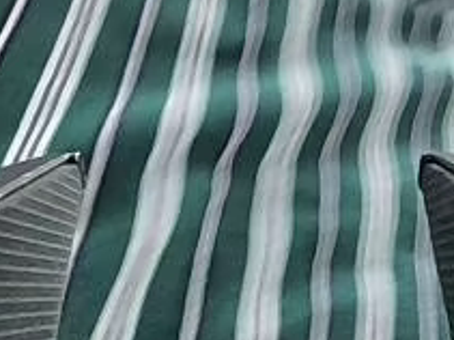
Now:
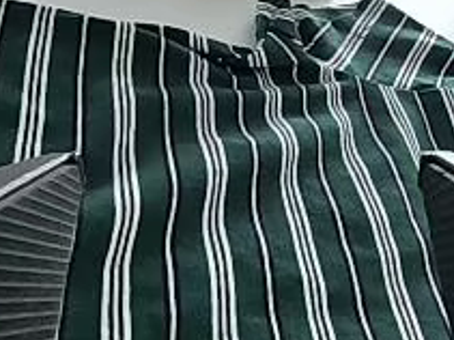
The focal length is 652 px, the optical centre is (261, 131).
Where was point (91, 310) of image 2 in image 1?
[245, 200]
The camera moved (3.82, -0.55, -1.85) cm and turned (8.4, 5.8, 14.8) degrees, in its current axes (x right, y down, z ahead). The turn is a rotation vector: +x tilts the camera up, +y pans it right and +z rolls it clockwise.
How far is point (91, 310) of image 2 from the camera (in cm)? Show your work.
In image 1: (245, 200)
Lens distortion: small
With the camera's turn undone = (245, 200) rotated by (-8.4, -5.8, -14.8) degrees = (209, 309)
Disparity in x = 209 − 91 = 118 px
Pixels from centre = 209 − 261 = -52 px
Depth = (focal length × move right − pixels from centre × move ahead) / disparity = (652 × 3.82 − (-52) × (-1.85)) / 118 = (2490.64 − 96.2) / 118 = 2394.44 / 118 = 20.3 cm
